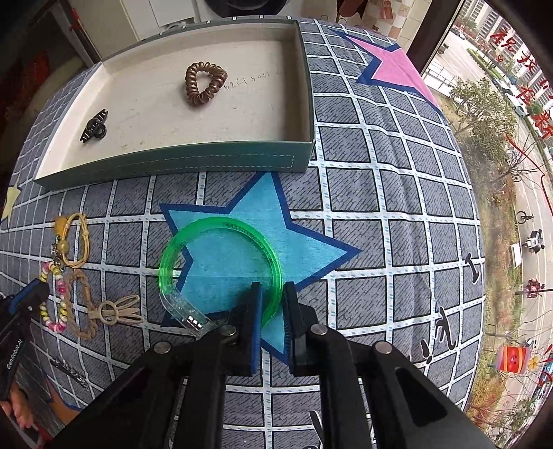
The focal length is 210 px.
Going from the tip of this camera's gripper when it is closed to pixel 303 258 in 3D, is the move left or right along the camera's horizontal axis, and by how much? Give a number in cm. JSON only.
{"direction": "right", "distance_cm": 2.0}

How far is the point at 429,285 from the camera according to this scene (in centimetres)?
12.7

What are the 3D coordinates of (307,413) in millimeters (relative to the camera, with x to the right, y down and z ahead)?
(26, 127, 110)

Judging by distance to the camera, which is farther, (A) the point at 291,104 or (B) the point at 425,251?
(A) the point at 291,104

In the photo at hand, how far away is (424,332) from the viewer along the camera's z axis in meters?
0.119

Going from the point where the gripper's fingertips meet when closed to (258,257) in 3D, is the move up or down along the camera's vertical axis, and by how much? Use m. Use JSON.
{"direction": "up", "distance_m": 0.023}

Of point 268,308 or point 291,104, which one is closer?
point 268,308

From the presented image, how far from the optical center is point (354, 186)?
143 millimetres

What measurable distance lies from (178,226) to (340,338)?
12.0 centimetres

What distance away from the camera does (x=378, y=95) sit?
164 millimetres

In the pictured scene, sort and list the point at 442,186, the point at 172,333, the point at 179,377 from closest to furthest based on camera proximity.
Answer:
1. the point at 179,377
2. the point at 172,333
3. the point at 442,186

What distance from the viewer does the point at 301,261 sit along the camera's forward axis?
13.2 cm

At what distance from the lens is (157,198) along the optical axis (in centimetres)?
14.1

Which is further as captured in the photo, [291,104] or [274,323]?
[291,104]

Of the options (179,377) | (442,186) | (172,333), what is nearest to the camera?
(179,377)

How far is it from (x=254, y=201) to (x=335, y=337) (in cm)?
9.9

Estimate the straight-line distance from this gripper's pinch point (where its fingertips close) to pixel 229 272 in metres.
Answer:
0.030

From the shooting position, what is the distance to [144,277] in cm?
13.0

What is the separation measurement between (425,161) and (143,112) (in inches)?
10.74

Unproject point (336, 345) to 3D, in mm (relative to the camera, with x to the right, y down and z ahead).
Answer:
(24, 40, 68)

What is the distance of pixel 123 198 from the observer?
0.142m

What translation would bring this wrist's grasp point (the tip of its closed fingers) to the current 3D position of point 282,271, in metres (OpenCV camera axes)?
(0.006, -0.014, 0.002)

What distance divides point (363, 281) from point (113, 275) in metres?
0.183

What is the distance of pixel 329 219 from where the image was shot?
137 mm

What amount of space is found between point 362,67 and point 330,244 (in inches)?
8.69

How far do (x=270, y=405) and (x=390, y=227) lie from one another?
152mm

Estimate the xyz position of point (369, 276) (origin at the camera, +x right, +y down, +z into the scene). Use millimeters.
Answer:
(66, 27, 130)
